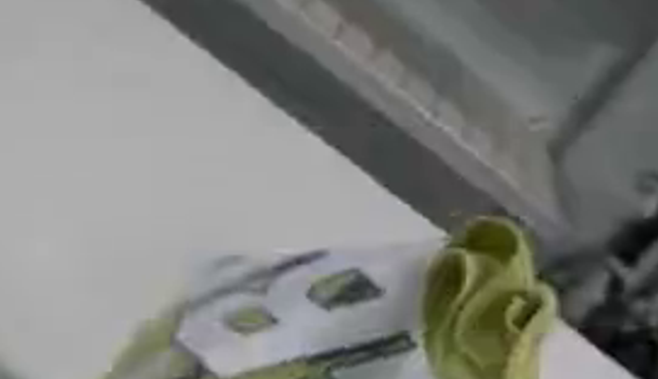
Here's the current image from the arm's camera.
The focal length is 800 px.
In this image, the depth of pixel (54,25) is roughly 1.7 ft.
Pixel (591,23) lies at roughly 4.5 ft from the camera.
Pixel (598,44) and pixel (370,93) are 1.7 ft apart.
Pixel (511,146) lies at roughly 4.2 ft from the camera.
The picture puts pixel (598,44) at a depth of 4.5 ft.
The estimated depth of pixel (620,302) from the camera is 4.2 ft.
